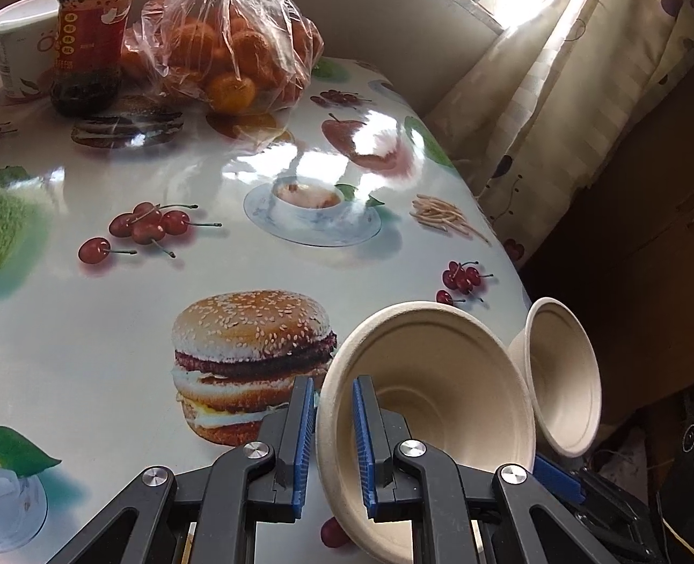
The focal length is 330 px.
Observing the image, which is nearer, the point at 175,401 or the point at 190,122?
the point at 175,401

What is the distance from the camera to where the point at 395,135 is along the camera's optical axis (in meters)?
0.351

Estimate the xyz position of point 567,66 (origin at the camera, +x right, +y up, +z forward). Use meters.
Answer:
(0.316, 0.311, 0.315)

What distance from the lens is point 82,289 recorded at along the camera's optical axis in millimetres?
129

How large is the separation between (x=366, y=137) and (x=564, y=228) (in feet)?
2.456

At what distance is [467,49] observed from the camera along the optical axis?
49.7cm

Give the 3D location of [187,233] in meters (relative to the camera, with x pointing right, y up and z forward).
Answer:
(-0.093, 0.030, 0.176)

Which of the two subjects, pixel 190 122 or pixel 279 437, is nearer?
pixel 279 437

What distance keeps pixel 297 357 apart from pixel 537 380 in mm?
223

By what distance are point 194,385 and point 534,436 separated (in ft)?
0.606

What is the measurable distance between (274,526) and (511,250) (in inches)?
20.79

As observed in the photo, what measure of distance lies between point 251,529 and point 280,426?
34 millimetres

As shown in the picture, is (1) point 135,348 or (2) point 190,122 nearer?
(1) point 135,348

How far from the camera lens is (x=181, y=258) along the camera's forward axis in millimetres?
167

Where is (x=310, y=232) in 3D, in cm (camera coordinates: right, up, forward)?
(-2.5, 3.4, 22.3)

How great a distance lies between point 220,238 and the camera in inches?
7.31

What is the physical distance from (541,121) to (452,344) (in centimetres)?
40.8

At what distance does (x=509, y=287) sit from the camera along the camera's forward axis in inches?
12.03

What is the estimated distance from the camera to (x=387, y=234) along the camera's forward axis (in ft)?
0.853

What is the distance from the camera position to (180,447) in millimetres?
121

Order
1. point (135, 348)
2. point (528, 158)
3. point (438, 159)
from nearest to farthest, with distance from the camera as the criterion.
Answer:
1. point (135, 348)
2. point (438, 159)
3. point (528, 158)

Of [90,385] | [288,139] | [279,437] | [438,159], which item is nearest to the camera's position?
[279,437]

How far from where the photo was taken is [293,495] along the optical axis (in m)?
0.068
